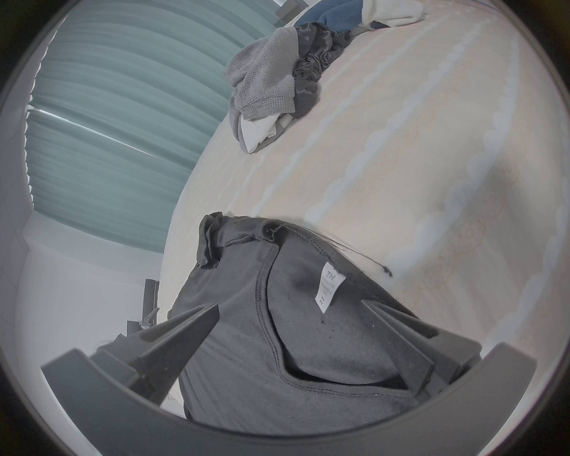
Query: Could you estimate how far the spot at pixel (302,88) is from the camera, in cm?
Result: 16.7 cm
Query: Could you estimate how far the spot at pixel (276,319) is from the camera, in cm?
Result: 12.6 cm
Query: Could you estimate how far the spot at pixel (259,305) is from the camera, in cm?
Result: 14.3 cm
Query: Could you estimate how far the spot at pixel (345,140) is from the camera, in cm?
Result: 13.2 cm
